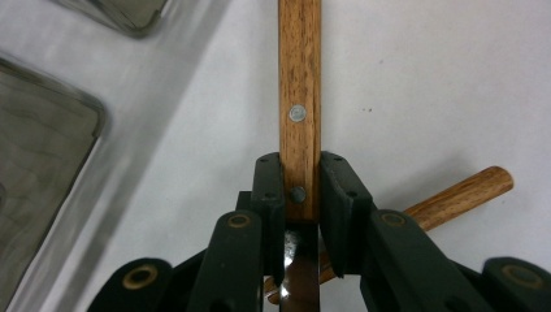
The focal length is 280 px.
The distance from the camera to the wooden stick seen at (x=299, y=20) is ten centimetres.
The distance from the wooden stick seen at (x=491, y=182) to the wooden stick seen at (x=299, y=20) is nine centimetres.
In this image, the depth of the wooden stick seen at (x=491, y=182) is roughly ten centimetres.
